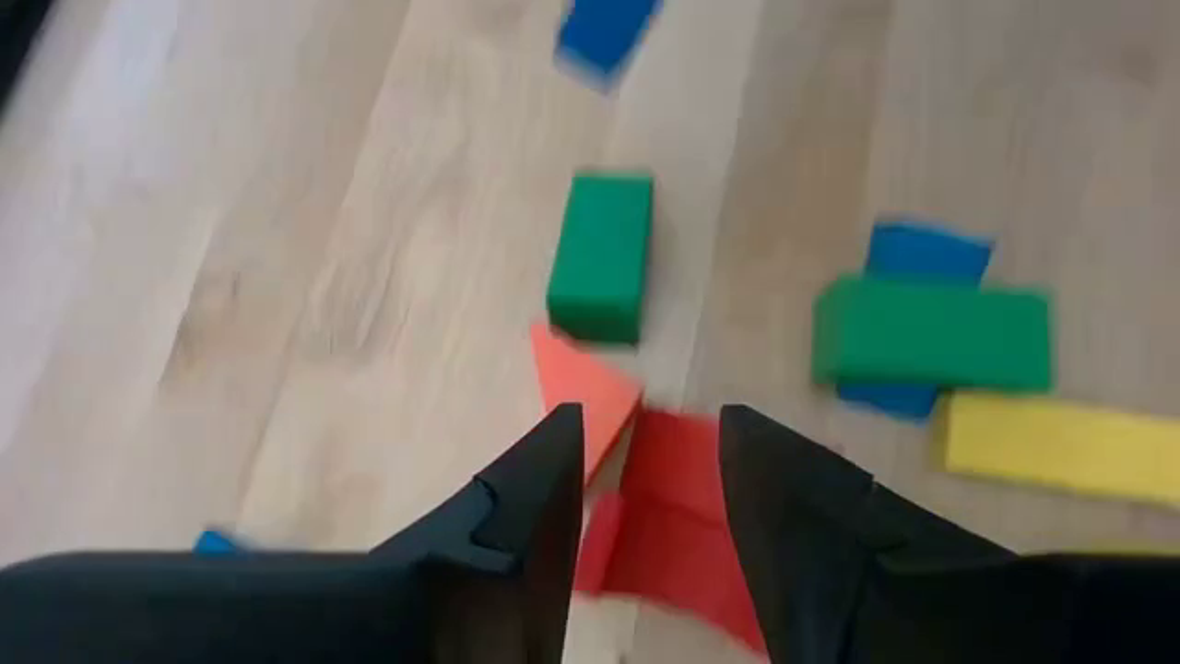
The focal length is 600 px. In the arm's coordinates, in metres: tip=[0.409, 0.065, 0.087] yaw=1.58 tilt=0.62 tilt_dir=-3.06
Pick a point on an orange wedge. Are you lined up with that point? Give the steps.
Orange wedge: at (587, 386)
Spot straight below the gripper: (642, 468)
Error right in the picture ≈ -0.016 m
Error up in the picture ≈ 0.022 m
Picture right, in the arm's axes = (cos(yaw), sin(yaw)) = (cos(1.58), sin(1.58)) = (-0.009, 1.000)
Picture up, in the arm's axes = (-sin(yaw), cos(yaw)) = (-1.000, -0.009)
Move = error right × picture right + error up × picture up = -0.016 × (-0.009, 1.000) + 0.022 × (-1.000, -0.009) = (-0.022, -0.016) m
Goal = tip + move = (0.409, 0.065) + (-0.022, -0.016) = (0.387, 0.049) m
Length of the move = √((-0.022)² + (-0.016)²) = 0.027 m
Lined up (within 0.02 m)? 0.027 ≥ 0.02, so no
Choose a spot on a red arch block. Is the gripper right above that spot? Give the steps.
Red arch block: at (668, 526)
Spot straight below the gripper: (642, 468)
Error right in the picture ≈ 0.008 m
Error up in the picture ≈ -0.018 m
Picture right, in the arm's axes = (cos(yaw), sin(yaw)) = (cos(1.58), sin(1.58)) = (-0.009, 1.000)
Picture up, in the arm's axes = (-sin(yaw), cos(yaw)) = (-1.000, -0.009)
Move = error right × picture right + error up × picture up = 0.008 × (-0.009, 1.000) + (-0.018) × (-1.000, -0.009) = (0.018, 0.008) m
Goal = tip + move = (0.409, 0.065) + (0.018, 0.008) = (0.427, 0.073) m
Length of the move = √(0.018² + 0.008²) = 0.01970 m
Lined up (within 0.02 m)? 0.01970 < 0.02, so yes
